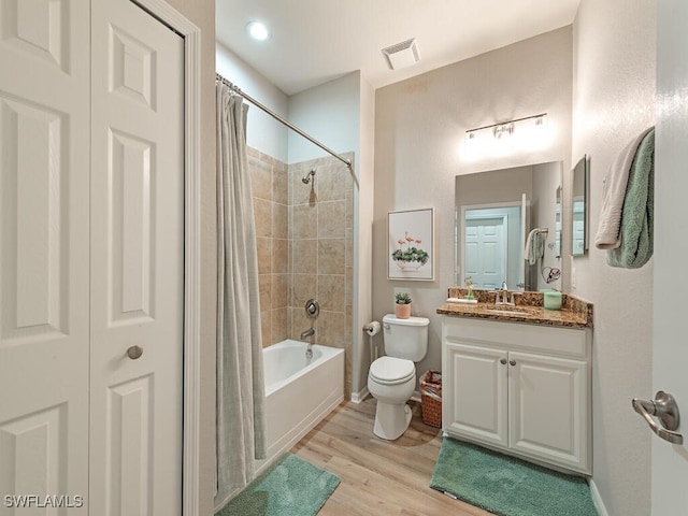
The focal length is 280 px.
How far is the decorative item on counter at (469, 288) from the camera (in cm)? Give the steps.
Endpoints: (469, 276), (469, 299)
Physical size ≈ 18.6 cm
Size in the image = 299 - 276 = 23 px
Distance from the camera = focal length · physical size / size in the image = 280 · 18.6 / 23 = 226.4 cm
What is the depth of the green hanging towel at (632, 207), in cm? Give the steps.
Endpoints: (654, 129), (617, 267)
Physical size ≈ 38.9 cm
Size in the image = √((654 - 617)² + (267 - 129)²) = 143 px
Distance from the camera = focal length · physical size / size in the image = 280 · 38.9 / 143 = 76.2 cm
